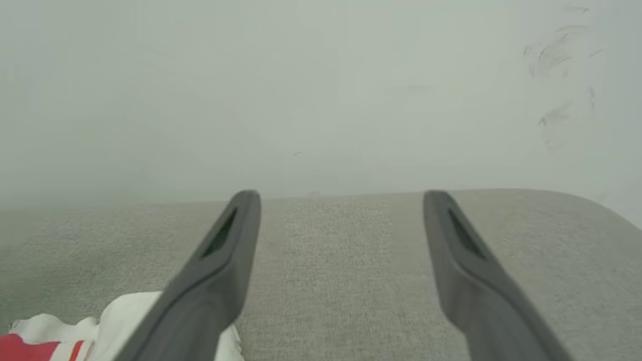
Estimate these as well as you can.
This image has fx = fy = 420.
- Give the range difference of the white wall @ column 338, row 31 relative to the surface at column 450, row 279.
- 43.3 centimetres more distance.
